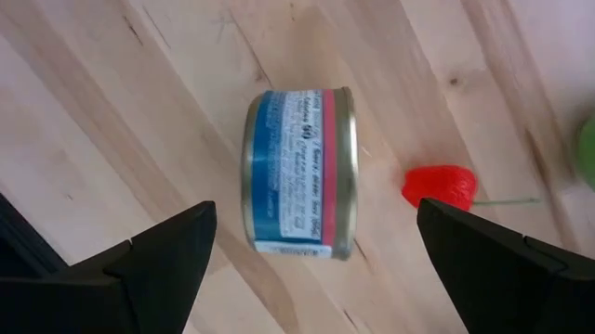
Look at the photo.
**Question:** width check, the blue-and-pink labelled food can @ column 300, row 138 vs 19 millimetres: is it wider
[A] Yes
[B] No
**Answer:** [A] Yes

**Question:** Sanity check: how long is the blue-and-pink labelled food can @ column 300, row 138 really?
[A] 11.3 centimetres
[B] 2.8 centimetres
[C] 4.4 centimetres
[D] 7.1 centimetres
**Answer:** [D] 7.1 centimetres

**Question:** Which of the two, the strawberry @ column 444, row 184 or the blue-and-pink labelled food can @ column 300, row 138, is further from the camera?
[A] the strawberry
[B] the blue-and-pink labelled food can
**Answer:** [A] the strawberry

